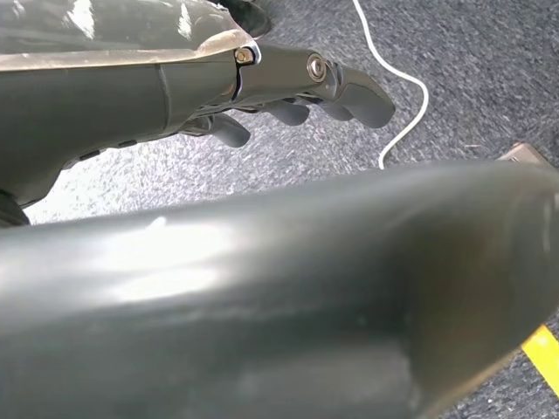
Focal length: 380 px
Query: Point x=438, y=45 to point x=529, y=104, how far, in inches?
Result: 9.2
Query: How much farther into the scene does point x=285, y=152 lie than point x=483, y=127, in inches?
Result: 7.4
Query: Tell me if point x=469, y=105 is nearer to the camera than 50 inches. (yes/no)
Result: yes
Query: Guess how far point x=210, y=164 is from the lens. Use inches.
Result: 38.4
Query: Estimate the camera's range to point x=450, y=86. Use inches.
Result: 29.5
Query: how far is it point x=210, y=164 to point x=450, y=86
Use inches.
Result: 22.9
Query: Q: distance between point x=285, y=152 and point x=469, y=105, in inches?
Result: 15.6
